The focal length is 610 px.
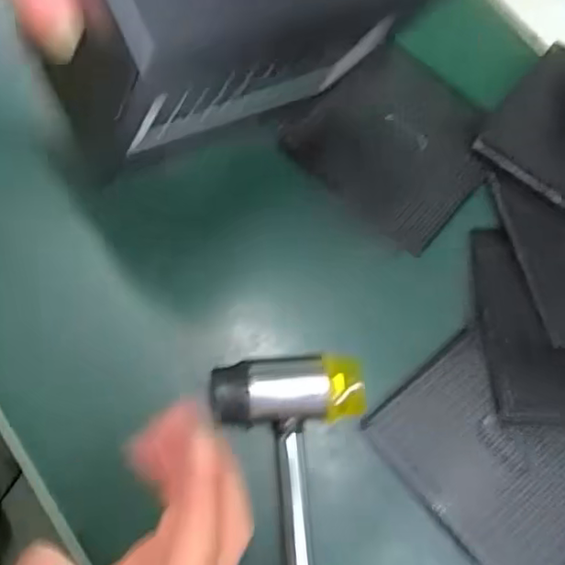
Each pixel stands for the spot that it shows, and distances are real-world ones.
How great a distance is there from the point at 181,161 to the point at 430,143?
6.05 inches

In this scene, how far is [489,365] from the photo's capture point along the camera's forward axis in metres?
0.336

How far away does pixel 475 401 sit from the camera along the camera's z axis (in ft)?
1.091

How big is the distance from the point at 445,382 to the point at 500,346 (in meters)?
0.035

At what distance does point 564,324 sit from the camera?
0.335m

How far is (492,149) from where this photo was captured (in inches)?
14.30

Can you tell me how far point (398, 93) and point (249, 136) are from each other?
93 mm

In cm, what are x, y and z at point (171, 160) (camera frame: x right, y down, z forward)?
(-7.1, -7.9, 38.3)

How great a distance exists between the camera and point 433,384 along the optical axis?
341 mm

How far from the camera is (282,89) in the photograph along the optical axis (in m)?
0.233

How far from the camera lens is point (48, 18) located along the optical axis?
161 millimetres

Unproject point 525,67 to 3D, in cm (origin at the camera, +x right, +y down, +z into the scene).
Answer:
(15.2, -13.7, 39.0)

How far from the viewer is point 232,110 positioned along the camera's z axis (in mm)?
233

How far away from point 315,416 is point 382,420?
39mm

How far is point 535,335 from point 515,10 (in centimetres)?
21.5

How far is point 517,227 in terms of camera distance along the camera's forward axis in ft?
1.172

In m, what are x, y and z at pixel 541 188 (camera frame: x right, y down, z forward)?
(0.147, -0.055, 0.358)
